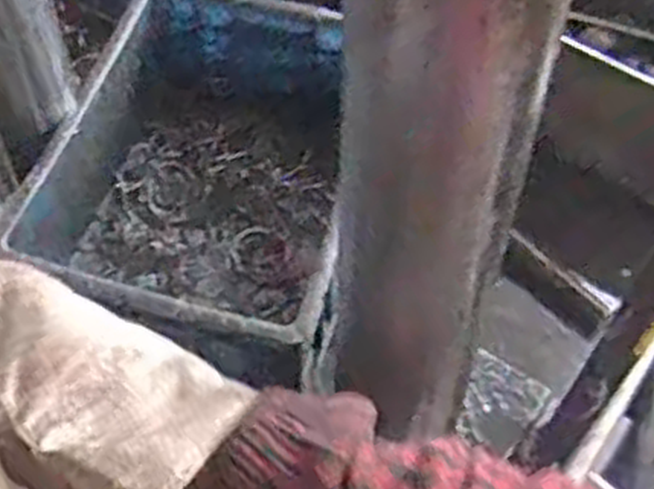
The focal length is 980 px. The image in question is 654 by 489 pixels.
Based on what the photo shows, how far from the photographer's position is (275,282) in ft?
2.961

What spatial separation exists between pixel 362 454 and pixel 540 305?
61.7 centimetres

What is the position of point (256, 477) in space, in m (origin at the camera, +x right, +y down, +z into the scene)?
(-0.026, 0.085, 0.359)

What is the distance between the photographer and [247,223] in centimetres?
94.8

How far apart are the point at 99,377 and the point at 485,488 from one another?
15.0 cm

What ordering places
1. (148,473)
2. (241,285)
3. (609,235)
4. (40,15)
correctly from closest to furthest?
(148,473)
(40,15)
(241,285)
(609,235)

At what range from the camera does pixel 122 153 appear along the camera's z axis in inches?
38.16

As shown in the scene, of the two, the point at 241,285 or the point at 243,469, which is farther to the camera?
the point at 241,285

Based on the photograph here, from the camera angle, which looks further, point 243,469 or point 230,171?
point 230,171

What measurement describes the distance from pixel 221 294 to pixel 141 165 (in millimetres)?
179

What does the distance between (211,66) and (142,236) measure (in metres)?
0.190

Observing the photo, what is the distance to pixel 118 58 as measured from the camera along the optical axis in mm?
923

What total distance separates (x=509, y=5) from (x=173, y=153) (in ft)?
2.082

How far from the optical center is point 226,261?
3.033 ft

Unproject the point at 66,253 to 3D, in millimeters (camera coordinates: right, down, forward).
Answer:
(-240, 8, 897)

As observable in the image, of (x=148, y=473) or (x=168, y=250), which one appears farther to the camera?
(x=168, y=250)

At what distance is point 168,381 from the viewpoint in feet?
1.247

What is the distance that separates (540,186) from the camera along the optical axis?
3.399ft

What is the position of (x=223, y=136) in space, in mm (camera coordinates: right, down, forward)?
(-106, -111, 1000)

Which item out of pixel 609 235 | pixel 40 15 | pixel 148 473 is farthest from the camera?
pixel 609 235

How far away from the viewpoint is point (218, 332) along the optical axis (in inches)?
29.52

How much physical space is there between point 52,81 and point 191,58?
18.5 centimetres

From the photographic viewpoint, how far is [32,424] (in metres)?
0.358
